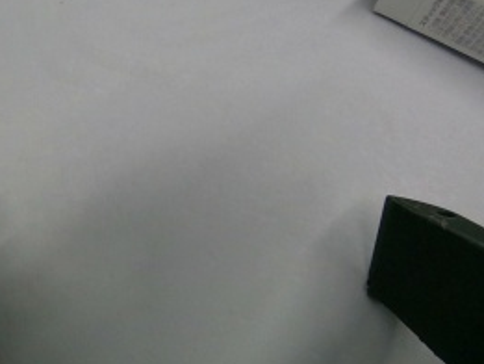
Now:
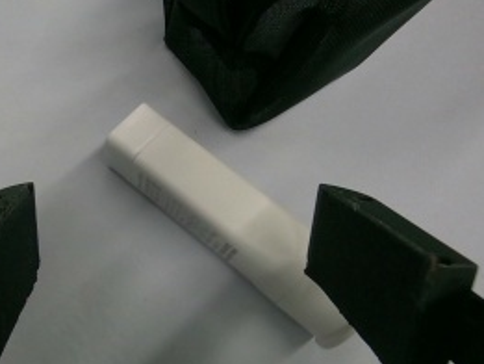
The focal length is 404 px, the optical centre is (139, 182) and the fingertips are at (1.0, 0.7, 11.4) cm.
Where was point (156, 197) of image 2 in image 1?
[449, 28]
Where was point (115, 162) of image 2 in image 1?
out of view
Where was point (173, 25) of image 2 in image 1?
out of view
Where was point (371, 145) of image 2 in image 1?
out of view
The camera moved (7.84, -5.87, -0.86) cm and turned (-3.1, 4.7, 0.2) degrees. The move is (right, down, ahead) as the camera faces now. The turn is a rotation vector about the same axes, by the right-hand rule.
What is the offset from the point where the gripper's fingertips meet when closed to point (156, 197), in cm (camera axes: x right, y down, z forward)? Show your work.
Same point in image 1: (449, 28)
Lens distortion: small
With the camera's turn undone = (449, 28) rotated by (3.1, -4.7, -0.2) degrees = (405, 11)
Disparity in x = 405 - 156 = 249 px
Pixels from centre = 405 - 139 = 266 px
Depth = (focal length * move right - pixels from centre * move ahead) / disparity = (404 * 7.84 - 266 * (-0.86)) / 249 = (3167.36 - (-228.76)) / 249 = 3396.12 / 249 = 13.6 cm
Right of the camera = (x - centre x) * depth / focal length = (156 - 139) * 13.6 / 404 = 0.6 cm
Down from the camera = (y - centre y) * depth / focal length = (197 - 182) * 13.6 / 404 = 0.5 cm
Offset = (right, down, depth) - fingertips = (0.6, 0.5, 13.6) - (1.0, 0.7, 11.4) = (-0.4, -0.2, 2.2) cm
Between the fingers? no
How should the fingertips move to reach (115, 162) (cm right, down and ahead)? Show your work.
Same point in image 1: out of view, so can't triangulate
Depth ≈ 13.6 cm
Right of the camera = (x - centre x) * depth / focal length = (115 - 139) * 13.6 / 404 = -0.8 cm
Down from the camera = (y - centre y) * depth / focal length = (162 - 182) * 13.6 / 404 = -0.7 cm
Offset = (right, down, depth) - fingertips = (-0.8, -0.7, 13.6) - (1.0, 0.7, 11.4) = (-1.8, -1.4, 2.2) cm
Between the fingers? no
